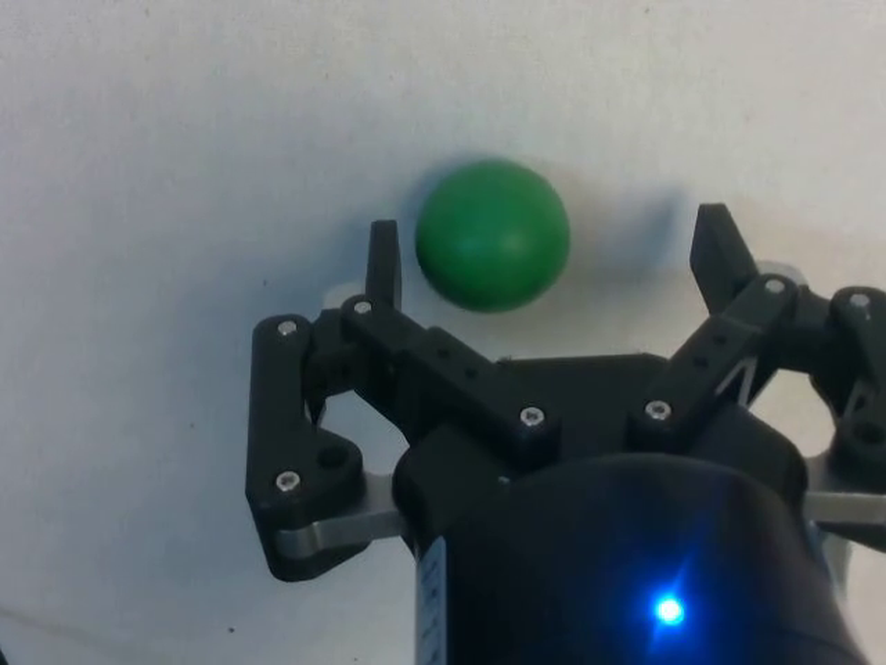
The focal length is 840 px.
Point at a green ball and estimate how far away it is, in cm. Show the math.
Location: (492, 233)
Edges: (437, 291), (546, 182)
Span in the image = √((546 - 437)² + (291 - 182)²) = 154 px
True span ≈ 4.3 cm
Depth = focal length × true span / span in the image = 840 × 4.3 / 154 = 23.5 cm
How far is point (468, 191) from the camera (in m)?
0.23
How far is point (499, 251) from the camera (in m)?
0.22
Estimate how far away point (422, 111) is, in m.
0.24
